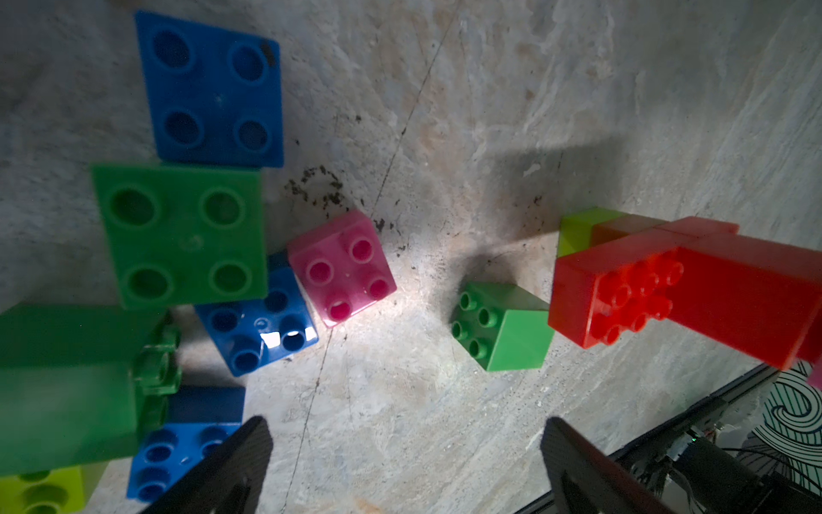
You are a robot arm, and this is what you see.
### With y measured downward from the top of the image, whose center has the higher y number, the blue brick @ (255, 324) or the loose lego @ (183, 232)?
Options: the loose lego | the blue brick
the blue brick

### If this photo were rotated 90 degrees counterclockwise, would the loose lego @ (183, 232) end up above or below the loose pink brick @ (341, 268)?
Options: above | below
below

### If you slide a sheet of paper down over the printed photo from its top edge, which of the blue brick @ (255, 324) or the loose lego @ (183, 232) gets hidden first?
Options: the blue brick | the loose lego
the loose lego

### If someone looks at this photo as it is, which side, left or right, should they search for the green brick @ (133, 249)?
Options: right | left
left

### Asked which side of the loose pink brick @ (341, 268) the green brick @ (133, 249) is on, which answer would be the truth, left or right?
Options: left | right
left

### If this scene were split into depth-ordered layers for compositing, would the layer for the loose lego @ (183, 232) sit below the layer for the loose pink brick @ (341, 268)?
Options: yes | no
no

